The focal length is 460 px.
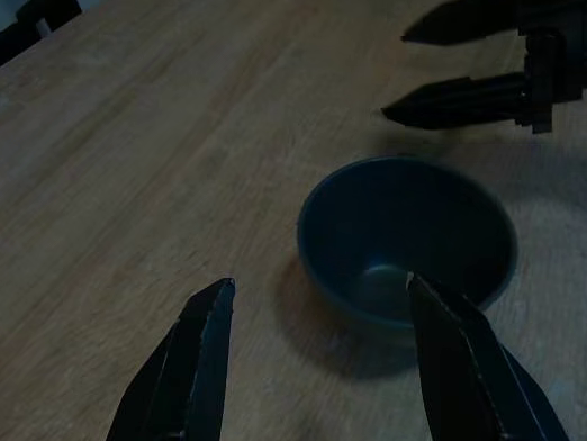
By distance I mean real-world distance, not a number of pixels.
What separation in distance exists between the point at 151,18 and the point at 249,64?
0.476 ft

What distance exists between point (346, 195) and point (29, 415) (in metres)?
0.19

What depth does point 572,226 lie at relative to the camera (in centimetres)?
27.4

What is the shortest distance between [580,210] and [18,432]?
334 millimetres

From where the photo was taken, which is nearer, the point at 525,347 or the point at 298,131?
the point at 525,347

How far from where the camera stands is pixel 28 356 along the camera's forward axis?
0.24m

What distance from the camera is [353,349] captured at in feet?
0.77

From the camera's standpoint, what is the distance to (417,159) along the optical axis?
23.3 cm

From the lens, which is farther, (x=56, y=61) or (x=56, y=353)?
(x=56, y=61)

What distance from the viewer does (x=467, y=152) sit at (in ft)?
1.06

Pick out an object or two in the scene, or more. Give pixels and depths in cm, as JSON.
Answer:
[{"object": "cup", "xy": [405, 240], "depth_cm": 25.1}]

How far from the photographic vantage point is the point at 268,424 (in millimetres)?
211

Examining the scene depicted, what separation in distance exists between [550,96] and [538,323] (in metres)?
0.12

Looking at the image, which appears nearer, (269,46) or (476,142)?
(476,142)

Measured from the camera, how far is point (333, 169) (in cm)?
32.2

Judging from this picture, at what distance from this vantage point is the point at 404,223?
24.9 centimetres

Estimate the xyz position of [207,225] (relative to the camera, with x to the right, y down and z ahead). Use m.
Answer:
(-0.056, 0.003, 0.296)

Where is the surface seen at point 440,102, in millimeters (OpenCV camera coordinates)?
(84, -67, 266)
